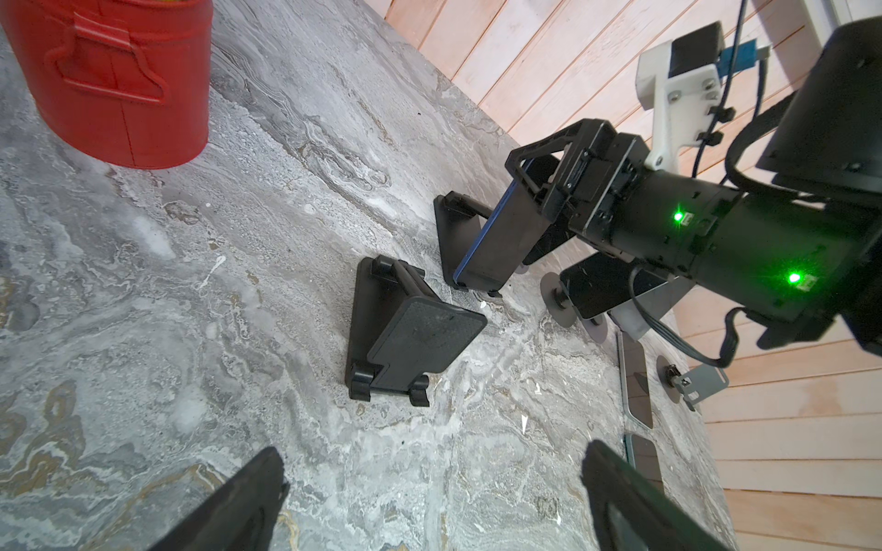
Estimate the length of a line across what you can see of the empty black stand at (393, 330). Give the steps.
Physical span ~ 10.5 cm
Edge pixels: (350, 325), (472, 340)
Apparent span = sqrt((472 - 350)**2 + (340 - 325)**2) = 123 px
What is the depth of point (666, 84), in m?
0.212
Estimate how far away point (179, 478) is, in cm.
17.7
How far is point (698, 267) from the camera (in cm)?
18.5
